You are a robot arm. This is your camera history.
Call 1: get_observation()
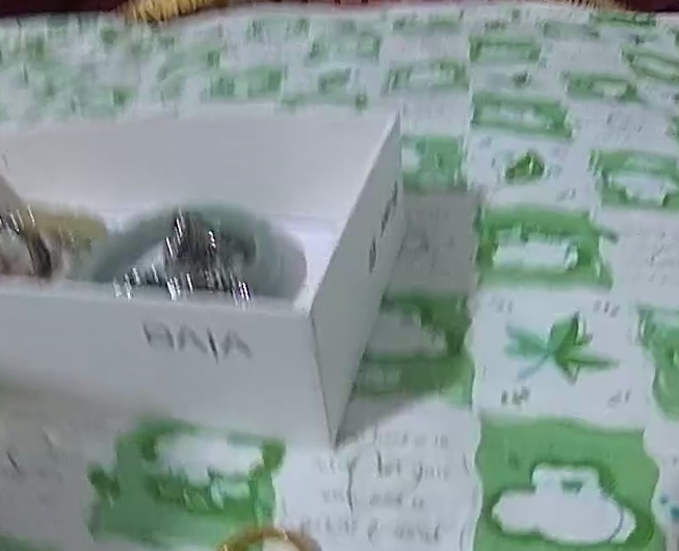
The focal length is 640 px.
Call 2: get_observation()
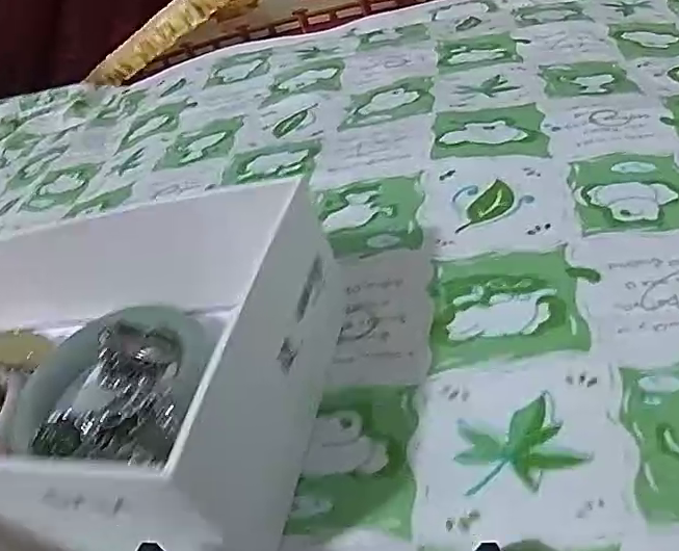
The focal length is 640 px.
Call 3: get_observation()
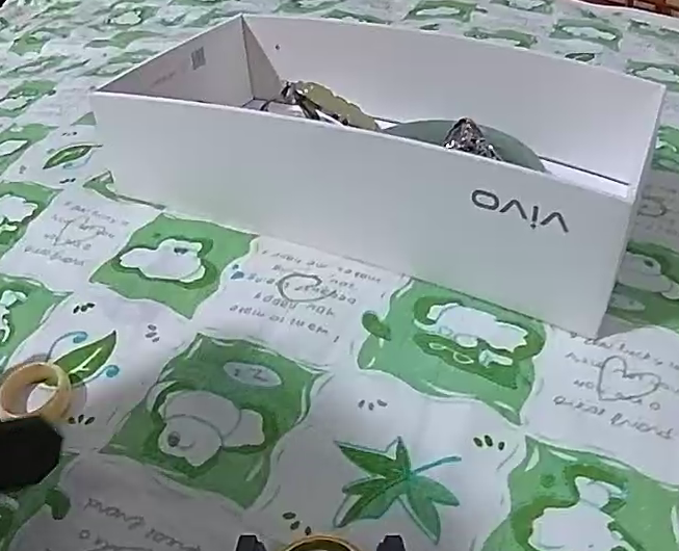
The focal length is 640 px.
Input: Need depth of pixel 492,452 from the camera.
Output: Around 14.1cm.
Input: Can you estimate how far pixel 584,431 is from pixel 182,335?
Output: Around 11.1cm.
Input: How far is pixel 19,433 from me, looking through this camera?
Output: Around 13.5cm.
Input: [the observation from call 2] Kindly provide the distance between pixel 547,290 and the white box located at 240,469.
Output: Around 9.7cm.
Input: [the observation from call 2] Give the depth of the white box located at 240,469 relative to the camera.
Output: Around 12.3cm.
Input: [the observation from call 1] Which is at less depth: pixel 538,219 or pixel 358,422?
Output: Pixel 358,422.
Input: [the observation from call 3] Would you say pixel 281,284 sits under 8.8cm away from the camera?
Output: No.
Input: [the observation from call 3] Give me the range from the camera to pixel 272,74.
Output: Around 28.8cm.
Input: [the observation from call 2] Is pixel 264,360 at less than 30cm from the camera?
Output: Yes.
